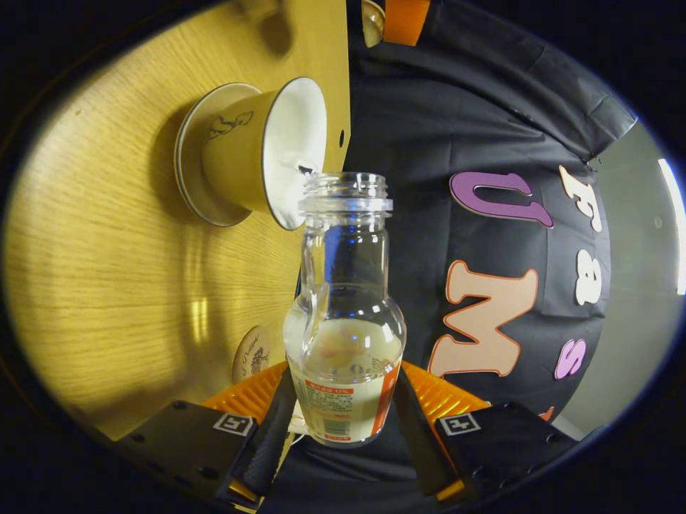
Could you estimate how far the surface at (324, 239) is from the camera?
8.9 centimeters
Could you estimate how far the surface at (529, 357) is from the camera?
46.6 centimeters
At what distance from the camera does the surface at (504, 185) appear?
59.4 centimeters
